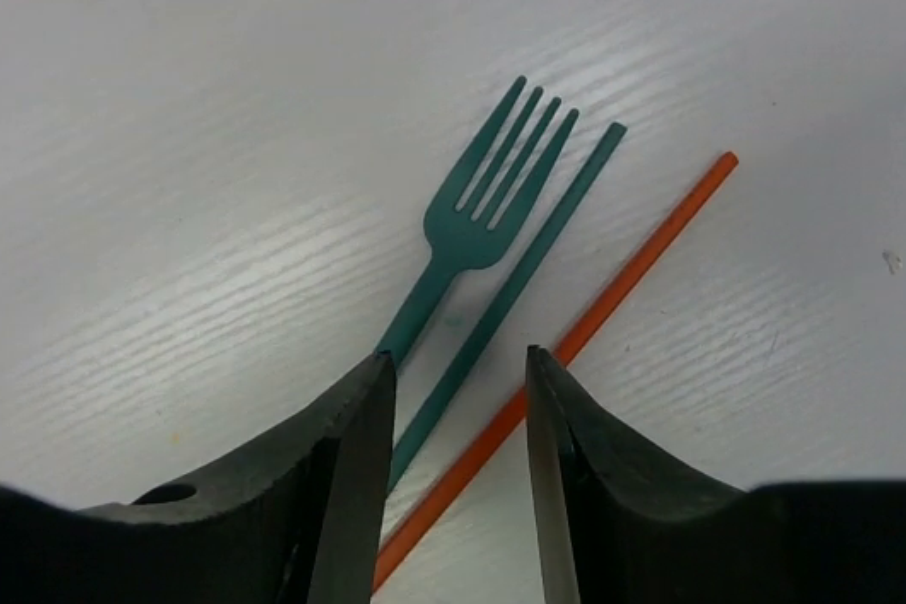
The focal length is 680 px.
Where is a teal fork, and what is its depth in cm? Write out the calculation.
Position in the image: (466, 241)
Edge pixels: (429, 204), (505, 250)
Apparent span = √((505 − 429)² + (250 − 204)²) = 89 px
Real span ≈ 2.2 cm
Distance = focal length × real span ÷ apparent span = 680 × 2.2 ÷ 89 = 16.8 cm
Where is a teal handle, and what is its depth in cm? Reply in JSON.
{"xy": [435, 405], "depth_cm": 17.6}
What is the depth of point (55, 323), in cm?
17.6
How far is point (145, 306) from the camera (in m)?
0.175
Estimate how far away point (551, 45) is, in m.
0.168
